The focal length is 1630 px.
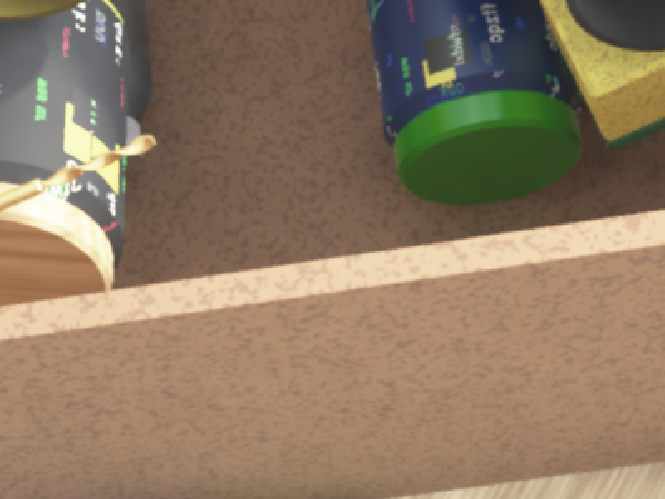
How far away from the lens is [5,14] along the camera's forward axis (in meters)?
0.57

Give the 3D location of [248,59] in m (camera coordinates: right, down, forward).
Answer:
(-0.036, -0.081, 0.696)

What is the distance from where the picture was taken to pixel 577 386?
1.688ft

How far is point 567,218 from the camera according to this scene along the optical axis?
2.137 feet

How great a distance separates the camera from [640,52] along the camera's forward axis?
55.3 centimetres

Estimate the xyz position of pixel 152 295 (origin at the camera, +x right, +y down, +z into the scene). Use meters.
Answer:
(-0.047, 0.012, 0.422)

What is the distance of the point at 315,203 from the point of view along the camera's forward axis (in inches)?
26.24

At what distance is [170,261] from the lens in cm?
66.4

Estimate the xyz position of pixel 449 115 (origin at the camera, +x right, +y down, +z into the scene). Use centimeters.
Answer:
(4.3, -4.9, 59.5)

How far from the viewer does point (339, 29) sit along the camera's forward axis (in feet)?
2.28

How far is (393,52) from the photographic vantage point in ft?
2.03

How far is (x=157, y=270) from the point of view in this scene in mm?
663
